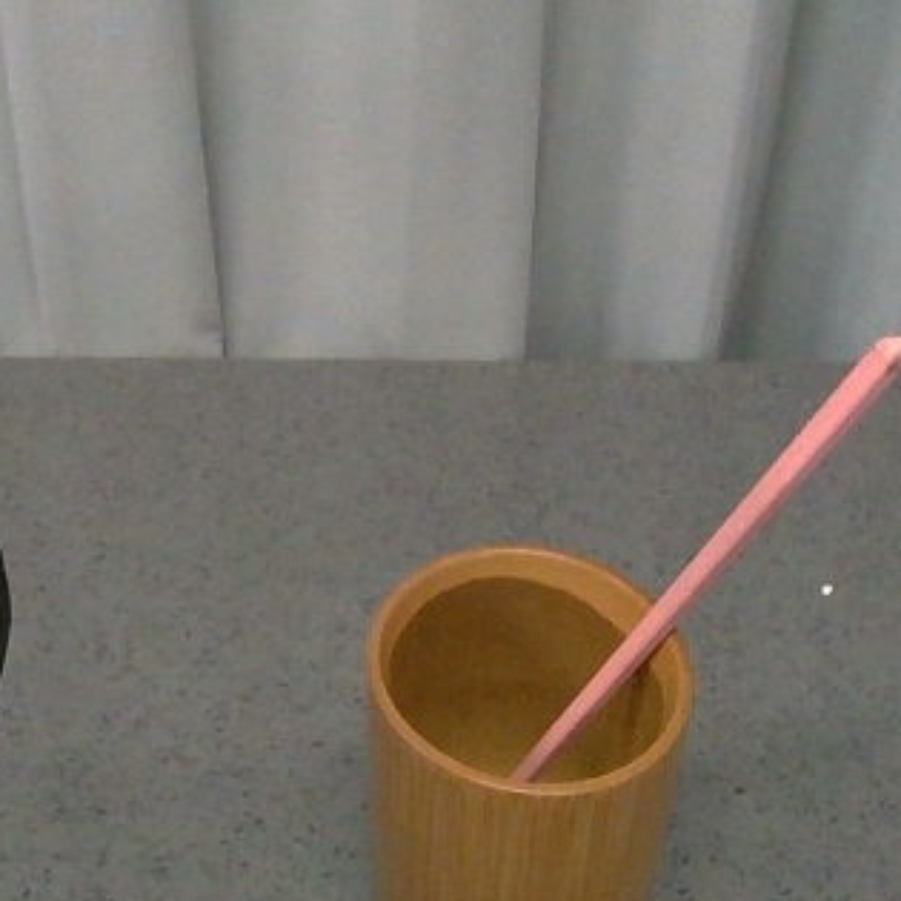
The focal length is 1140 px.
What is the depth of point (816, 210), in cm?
64.5
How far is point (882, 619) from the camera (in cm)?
46.9
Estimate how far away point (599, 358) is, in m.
0.67
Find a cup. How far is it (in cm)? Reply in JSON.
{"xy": [507, 882], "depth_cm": 26.5}
